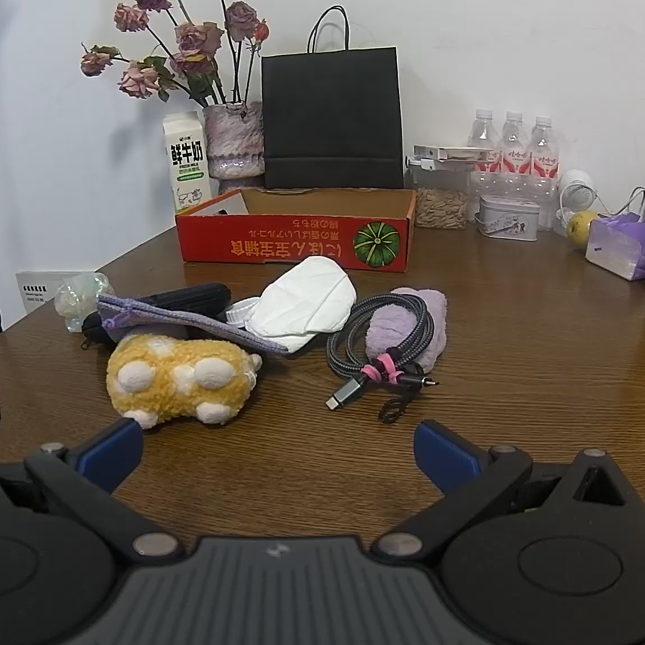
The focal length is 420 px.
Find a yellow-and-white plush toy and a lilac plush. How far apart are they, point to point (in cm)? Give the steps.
Yellow-and-white plush toy: at (161, 379), depth ≈ 26.1 cm
Lilac plush: at (391, 323), depth ≈ 31.6 cm
Gap across the image ≈ 16.7 cm
Depth gap = 31.6 - 26.1 = 5.5 cm
Total distance = √(gap across the image² + depth gap²) = √(16.7² + 5.5²) = 17.6 cm
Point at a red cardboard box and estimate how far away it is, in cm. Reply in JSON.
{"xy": [357, 227], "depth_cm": 50.0}
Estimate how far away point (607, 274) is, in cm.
48.0
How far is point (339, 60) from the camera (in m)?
0.614
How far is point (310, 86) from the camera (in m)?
0.654
